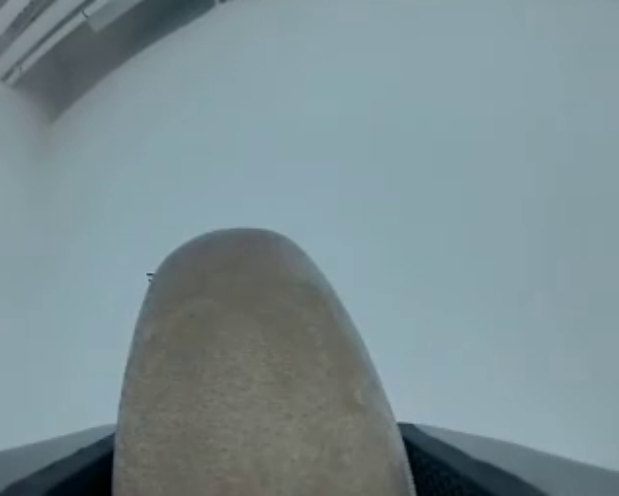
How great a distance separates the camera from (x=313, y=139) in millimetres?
761

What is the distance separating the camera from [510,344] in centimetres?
52.4

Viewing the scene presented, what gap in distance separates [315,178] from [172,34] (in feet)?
3.564

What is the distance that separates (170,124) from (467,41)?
972 mm

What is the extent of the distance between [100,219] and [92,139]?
1.432ft

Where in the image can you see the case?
(260,491)

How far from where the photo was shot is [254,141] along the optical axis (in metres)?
0.802

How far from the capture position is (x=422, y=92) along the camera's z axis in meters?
0.737

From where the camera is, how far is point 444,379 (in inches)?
20.95

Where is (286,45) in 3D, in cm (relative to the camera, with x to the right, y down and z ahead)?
(-6.5, -68.1, 90.3)

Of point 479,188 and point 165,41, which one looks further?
point 165,41

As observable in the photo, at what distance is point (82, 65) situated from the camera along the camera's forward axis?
4.248 ft

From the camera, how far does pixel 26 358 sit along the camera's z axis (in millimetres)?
740

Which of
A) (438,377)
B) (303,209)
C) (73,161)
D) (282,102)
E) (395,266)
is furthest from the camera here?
(73,161)

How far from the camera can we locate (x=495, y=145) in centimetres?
65.4

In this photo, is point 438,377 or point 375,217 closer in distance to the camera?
point 438,377

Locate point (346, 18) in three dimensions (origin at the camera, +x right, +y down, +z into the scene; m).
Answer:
(0.140, -0.779, 0.888)
